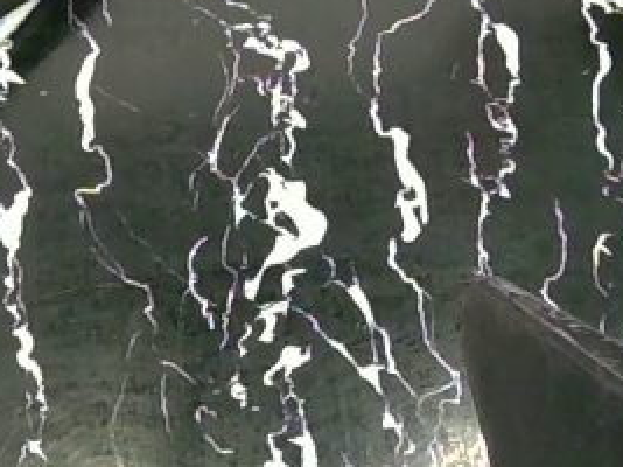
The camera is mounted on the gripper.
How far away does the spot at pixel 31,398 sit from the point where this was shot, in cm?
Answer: The depth is 38.1 cm.
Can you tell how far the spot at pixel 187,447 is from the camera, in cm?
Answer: The camera is 38.2 cm from the spot at pixel 187,447.
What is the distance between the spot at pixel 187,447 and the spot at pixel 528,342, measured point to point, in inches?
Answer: roughly 10.9 in
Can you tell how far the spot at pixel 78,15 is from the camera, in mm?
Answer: 422 mm or so.
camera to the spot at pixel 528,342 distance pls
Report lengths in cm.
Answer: 12.7 cm.
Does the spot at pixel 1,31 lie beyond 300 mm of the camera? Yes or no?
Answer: yes
